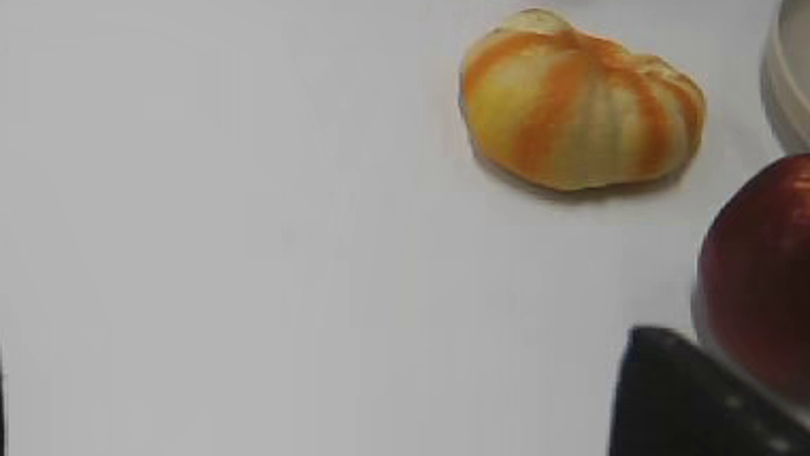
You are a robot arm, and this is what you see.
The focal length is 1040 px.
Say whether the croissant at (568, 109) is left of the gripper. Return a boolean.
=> false
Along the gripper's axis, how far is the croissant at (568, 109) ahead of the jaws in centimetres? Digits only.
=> 28.7
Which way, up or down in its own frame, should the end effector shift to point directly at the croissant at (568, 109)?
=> down
